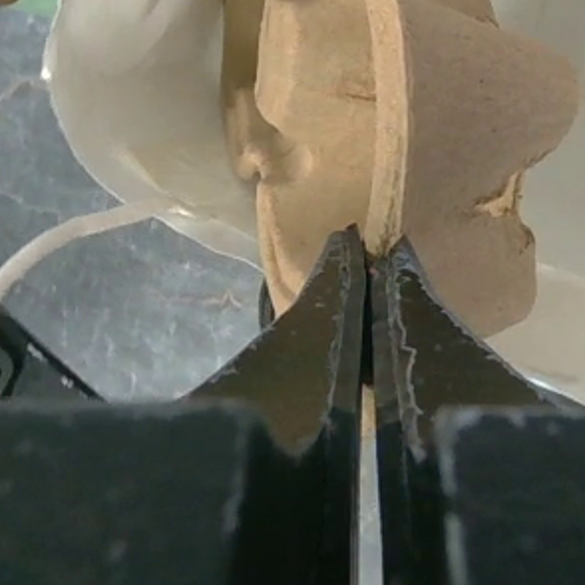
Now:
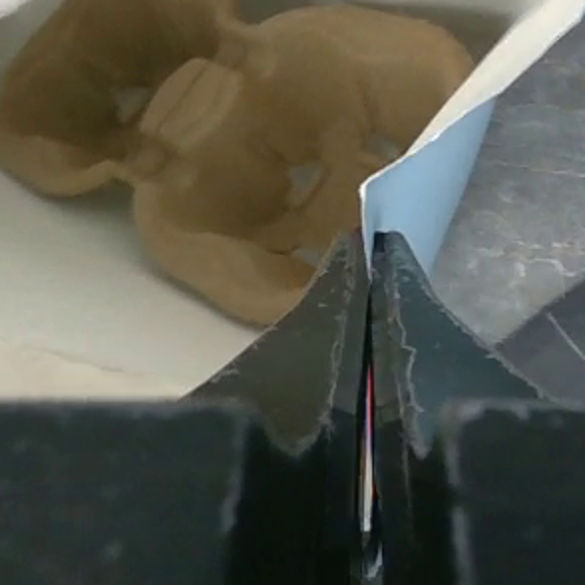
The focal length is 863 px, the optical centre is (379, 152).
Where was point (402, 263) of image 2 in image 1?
on the gripper
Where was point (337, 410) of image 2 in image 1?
on the gripper
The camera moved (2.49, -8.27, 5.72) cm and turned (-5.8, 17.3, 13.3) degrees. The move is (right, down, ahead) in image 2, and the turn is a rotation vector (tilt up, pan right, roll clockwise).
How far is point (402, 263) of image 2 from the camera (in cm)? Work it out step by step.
Same point in image 1: it moves with the camera, so can't triangulate
Depth by eye ~ 12.4 cm
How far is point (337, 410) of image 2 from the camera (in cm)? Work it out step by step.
Same point in image 1: it moves with the camera, so can't triangulate
Depth by eye ~ 7.6 cm
